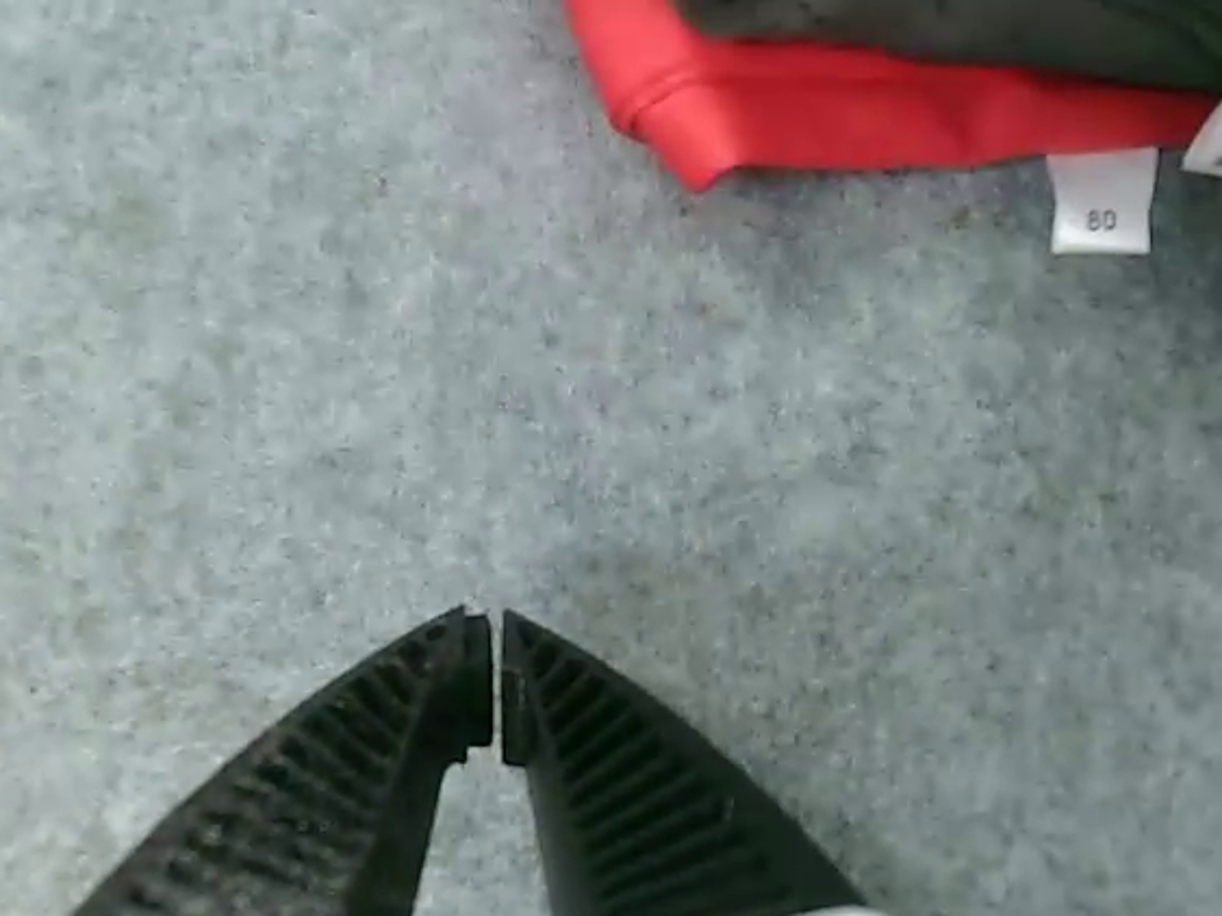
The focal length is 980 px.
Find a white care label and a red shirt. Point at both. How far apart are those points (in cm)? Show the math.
White care label: pixel (1103, 198), depth ≈ 13.7 cm
Red shirt: pixel (845, 98), depth ≈ 12.8 cm
Difference in the image plane ≈ 4.0 cm
Depth difference = 13.7 - 12.8 = 0.9 cm
Straight-line distance = √(difference in the image plane² + depth difference²) = √(4.0² + 0.9²) = 4.1 cm
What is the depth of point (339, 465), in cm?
14.4
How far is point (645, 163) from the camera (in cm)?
14.5
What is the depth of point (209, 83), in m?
0.154
